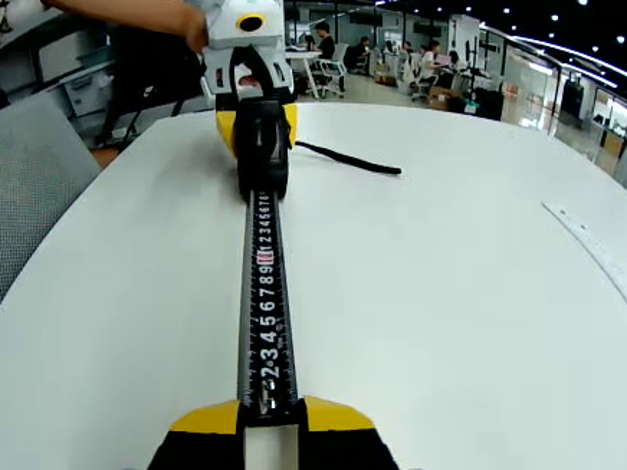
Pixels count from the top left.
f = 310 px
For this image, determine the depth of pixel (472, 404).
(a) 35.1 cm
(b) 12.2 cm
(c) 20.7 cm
(b) 12.2 cm
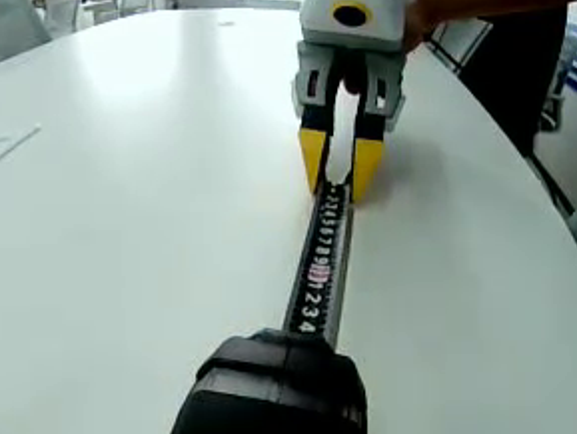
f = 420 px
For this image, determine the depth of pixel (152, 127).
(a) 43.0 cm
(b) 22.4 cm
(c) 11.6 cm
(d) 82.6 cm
(a) 43.0 cm
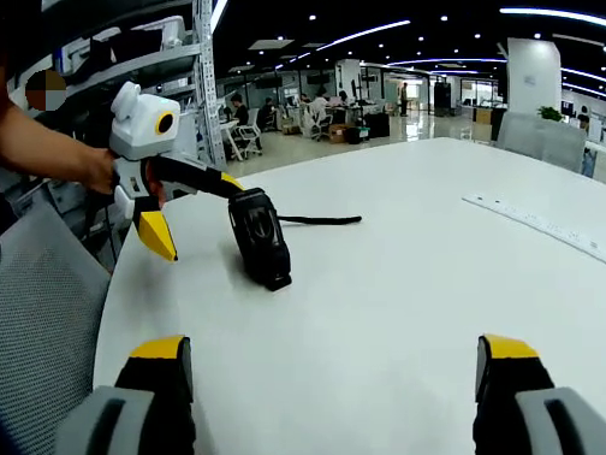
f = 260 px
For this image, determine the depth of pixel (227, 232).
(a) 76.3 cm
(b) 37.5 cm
(b) 37.5 cm
